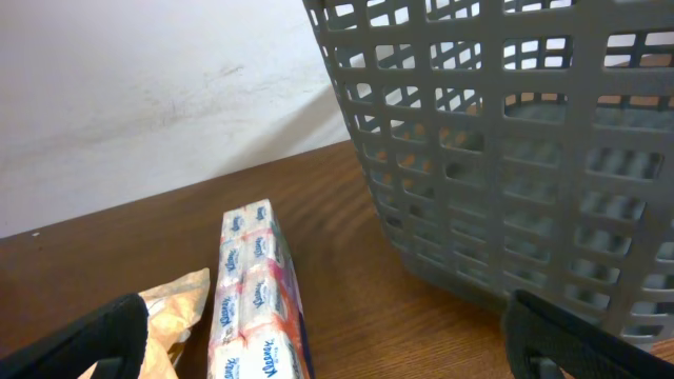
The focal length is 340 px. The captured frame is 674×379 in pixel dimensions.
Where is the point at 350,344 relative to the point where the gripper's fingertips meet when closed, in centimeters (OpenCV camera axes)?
(1.1, 9.4, 18.8)

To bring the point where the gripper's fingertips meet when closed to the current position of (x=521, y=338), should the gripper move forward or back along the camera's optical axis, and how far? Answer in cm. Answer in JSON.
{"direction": "back", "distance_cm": 1.7}

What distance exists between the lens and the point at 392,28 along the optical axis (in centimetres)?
16.6

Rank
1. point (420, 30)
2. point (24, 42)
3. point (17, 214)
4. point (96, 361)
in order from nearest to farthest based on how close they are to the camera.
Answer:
1. point (96, 361)
2. point (420, 30)
3. point (24, 42)
4. point (17, 214)

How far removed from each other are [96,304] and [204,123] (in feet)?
1.017

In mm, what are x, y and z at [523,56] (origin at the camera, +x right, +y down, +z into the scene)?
(251, -181, 457)

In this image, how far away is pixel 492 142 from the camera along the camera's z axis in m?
0.168

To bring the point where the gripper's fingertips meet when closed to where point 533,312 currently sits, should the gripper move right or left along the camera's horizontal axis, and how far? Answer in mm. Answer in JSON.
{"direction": "right", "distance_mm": 45}

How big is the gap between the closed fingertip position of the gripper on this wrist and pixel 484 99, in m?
0.119

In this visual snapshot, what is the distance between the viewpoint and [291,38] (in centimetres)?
53.8

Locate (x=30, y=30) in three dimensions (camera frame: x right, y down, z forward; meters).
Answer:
(-0.425, -0.222, 0.468)

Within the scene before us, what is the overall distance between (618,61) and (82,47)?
28.44 inches

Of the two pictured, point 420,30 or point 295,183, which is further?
point 295,183

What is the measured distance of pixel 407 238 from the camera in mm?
287

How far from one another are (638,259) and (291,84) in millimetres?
514

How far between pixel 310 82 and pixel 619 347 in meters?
0.566

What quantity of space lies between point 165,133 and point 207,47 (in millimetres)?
158

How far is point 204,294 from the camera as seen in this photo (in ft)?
1.141

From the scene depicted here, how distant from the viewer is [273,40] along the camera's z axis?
1.753 ft

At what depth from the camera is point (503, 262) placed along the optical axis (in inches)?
8.66

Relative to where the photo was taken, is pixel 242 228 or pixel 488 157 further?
pixel 242 228

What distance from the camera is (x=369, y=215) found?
42.7 centimetres

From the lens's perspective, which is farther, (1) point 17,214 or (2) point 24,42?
(1) point 17,214

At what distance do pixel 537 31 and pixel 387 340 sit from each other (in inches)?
9.46

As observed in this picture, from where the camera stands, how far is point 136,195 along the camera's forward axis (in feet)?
1.995

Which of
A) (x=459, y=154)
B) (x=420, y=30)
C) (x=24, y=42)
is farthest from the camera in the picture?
(x=24, y=42)

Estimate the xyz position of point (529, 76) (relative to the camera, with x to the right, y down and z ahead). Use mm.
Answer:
(76, -46, 136)
